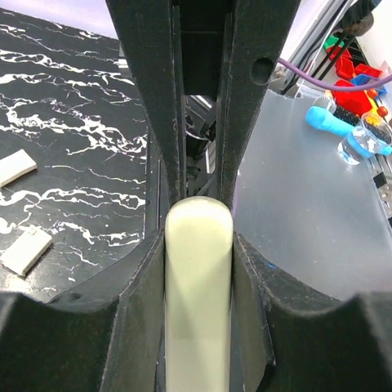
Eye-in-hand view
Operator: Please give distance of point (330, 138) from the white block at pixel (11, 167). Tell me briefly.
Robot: From point (330, 138) to the white block at pixel (11, 167) it is 65.8 centimeters.
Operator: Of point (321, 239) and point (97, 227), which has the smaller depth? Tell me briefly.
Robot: Weighing point (321, 239) against point (97, 227) for camera distance, the nearer is point (97, 227).
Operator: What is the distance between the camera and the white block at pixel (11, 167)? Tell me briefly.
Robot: The white block at pixel (11, 167) is at a depth of 43.6 centimeters.
